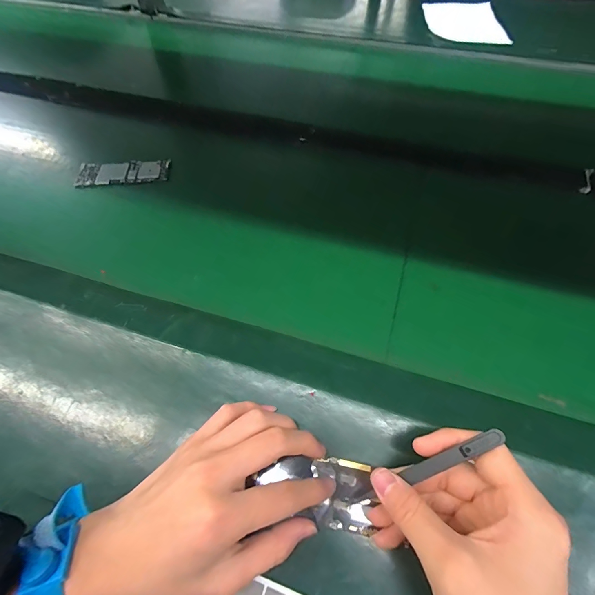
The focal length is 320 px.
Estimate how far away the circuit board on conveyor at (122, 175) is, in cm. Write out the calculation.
Edges: (76, 175), (170, 169)
Real size ≈ 13.0 cm
Apparent size = √((170 − 76)² + (175 − 169)²) = 94 px
Depth = focal length × real size ÷ apparent size = 320 × 13.0 ÷ 94 = 44.3 cm
